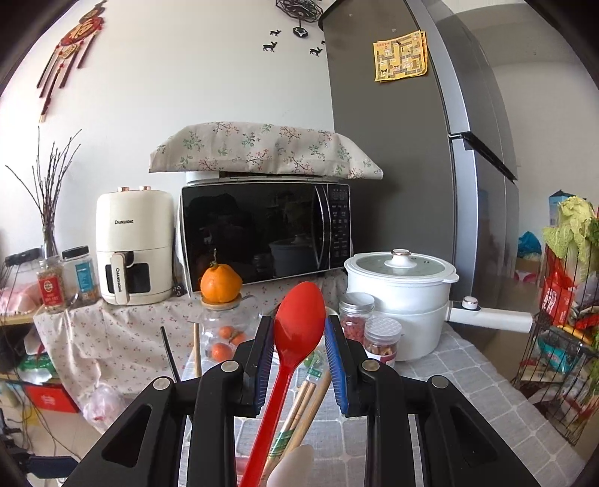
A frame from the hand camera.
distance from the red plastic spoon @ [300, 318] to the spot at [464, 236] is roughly fifty-eight centimetres
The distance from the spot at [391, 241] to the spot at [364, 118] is forty-eight centimetres.
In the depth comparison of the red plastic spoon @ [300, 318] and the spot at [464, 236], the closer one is the red plastic spoon @ [300, 318].
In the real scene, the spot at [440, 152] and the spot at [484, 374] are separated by fifty-six centimetres, point to point.
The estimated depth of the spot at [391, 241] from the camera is seventy-three centimetres.
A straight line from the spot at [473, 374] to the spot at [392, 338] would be twenty-two centimetres long.
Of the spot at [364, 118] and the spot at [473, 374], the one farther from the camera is the spot at [364, 118].
